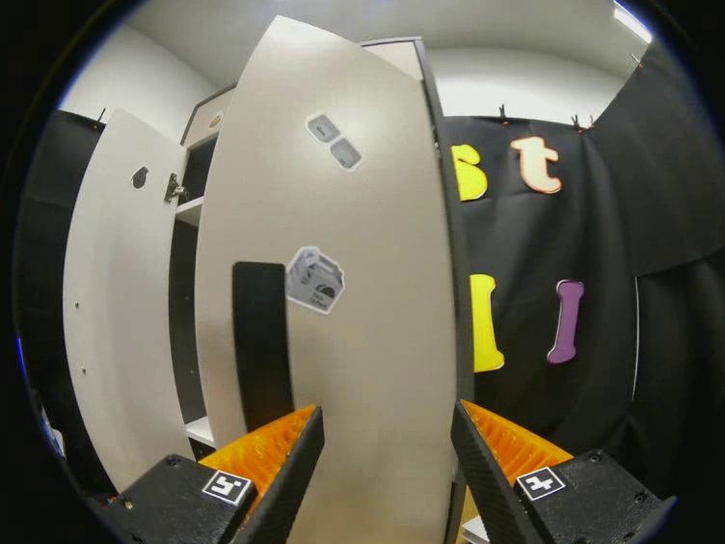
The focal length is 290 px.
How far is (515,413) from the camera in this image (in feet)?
2.170

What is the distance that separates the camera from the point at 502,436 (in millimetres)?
95

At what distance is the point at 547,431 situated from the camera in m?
0.639

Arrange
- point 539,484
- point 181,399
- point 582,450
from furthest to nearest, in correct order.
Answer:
point 582,450 > point 181,399 > point 539,484

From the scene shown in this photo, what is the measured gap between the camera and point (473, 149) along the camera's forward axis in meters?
0.736

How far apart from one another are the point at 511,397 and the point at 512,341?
191 mm

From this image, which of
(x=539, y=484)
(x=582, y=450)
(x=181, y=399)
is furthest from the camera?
(x=582, y=450)

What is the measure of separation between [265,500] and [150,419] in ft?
1.582

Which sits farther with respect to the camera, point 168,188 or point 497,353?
point 497,353

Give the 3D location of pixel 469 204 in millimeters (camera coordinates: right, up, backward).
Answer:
(280, 212, -729)

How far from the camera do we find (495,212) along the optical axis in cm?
71.7

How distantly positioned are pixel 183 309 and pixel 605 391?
123.9 cm

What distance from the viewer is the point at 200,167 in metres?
0.546

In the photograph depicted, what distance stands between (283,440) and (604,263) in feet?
3.165

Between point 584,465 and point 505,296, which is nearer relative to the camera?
point 584,465

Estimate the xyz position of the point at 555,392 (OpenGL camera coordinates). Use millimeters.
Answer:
(578, -387, -651)

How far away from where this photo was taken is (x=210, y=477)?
0.059 m

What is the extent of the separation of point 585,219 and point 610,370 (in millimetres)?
567

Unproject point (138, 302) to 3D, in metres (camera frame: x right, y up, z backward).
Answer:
(-0.395, -0.041, -0.385)

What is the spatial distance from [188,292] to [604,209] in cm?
120.2

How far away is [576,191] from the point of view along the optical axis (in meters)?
0.685

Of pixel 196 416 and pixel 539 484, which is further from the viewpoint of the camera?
pixel 196 416

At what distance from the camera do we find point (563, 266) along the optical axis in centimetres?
67.6
